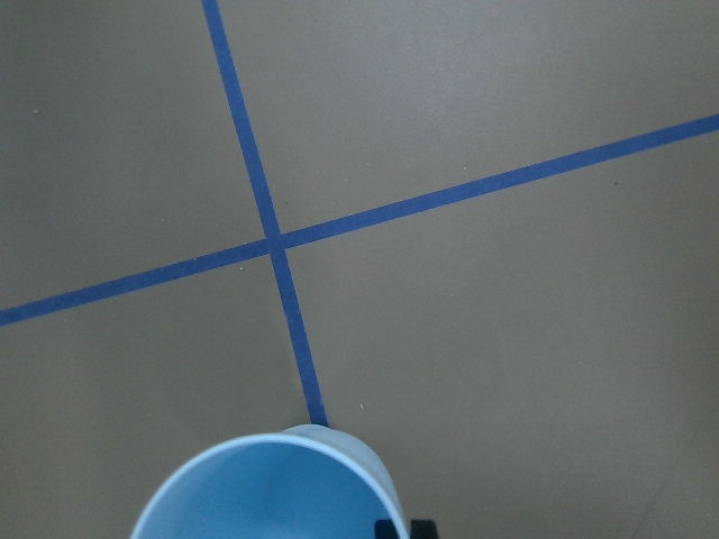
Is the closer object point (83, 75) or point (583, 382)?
point (583, 382)

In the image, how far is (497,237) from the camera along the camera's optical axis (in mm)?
326

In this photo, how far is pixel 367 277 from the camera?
0.327 meters

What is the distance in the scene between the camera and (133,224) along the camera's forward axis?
13.19 inches

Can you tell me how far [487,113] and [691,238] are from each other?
0.489 ft

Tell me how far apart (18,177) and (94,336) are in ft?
0.388

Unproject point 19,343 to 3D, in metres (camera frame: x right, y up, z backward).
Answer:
(-0.217, -0.048, -0.330)

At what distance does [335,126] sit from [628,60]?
0.194 meters

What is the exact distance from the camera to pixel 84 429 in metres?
0.323

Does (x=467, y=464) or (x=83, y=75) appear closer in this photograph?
(x=467, y=464)

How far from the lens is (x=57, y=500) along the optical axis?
1.047ft

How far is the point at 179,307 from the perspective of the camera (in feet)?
1.079

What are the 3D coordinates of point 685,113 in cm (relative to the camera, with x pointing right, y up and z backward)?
(20.7, 9.8, -32.8)

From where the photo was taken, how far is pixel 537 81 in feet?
1.096

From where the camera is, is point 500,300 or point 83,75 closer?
point 500,300

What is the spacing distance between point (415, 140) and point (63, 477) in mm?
306

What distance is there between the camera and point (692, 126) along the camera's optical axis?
327mm

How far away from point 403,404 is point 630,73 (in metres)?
0.256

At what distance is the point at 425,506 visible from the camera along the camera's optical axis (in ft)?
1.022

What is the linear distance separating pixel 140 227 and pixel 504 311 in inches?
9.36

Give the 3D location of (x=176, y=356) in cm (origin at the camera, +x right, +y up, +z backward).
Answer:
(-11.5, -5.6, -32.6)
